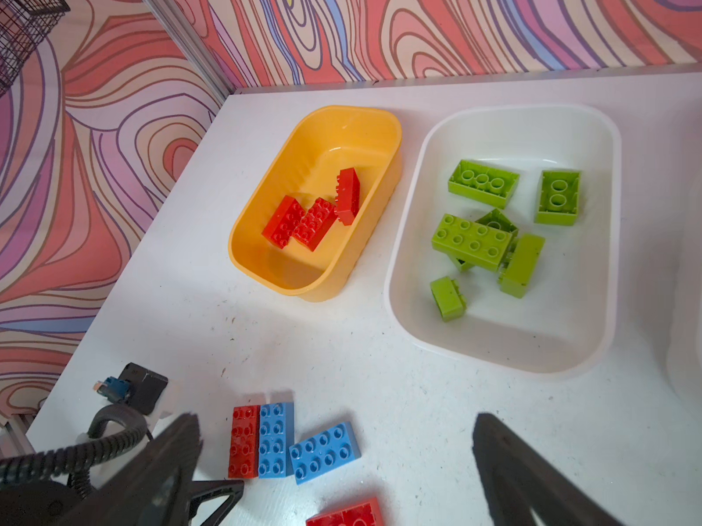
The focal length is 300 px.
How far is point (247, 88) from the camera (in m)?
0.679
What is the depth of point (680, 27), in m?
0.313
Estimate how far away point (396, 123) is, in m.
0.347
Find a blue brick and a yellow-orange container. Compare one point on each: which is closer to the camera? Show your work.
Blue brick: at (329, 450), depth ≈ 28.0 cm
Yellow-orange container: at (341, 137), depth ≈ 43.9 cm
Comparison: 28.0 < 43.9
Answer: blue brick
